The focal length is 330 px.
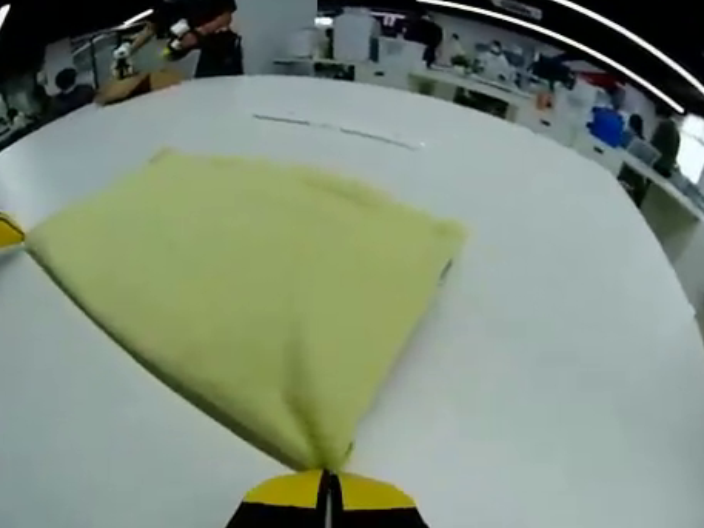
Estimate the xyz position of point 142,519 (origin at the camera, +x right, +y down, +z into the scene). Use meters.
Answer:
(-0.081, 0.096, 0.077)

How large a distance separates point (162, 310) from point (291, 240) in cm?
9.6

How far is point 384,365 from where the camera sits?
14.8 centimetres

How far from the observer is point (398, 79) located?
208.2 cm

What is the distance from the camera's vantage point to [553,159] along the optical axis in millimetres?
581

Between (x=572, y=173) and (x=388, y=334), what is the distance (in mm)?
612

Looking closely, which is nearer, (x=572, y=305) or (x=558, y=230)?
(x=572, y=305)

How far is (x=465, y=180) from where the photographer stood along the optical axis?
360 mm

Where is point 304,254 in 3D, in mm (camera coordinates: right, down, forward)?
(-30, -6, 207)

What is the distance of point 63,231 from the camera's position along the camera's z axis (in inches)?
8.60

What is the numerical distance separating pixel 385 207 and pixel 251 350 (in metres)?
0.167

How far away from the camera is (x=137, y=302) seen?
16.4cm

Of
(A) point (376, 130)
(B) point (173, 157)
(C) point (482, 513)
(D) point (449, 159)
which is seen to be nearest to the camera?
(C) point (482, 513)

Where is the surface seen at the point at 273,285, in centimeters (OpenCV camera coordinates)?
(-4.5, 1.2, 18.3)

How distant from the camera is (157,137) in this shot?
44.1 cm

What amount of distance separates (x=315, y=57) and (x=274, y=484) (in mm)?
2790

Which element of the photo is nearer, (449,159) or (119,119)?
(449,159)

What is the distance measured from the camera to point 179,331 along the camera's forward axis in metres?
0.152

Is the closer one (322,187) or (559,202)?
(322,187)

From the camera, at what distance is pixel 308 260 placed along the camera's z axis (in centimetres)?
20.3

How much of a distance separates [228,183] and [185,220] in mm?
67

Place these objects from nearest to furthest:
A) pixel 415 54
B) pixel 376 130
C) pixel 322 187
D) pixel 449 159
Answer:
1. pixel 322 187
2. pixel 449 159
3. pixel 376 130
4. pixel 415 54

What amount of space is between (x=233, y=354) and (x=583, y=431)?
193 mm
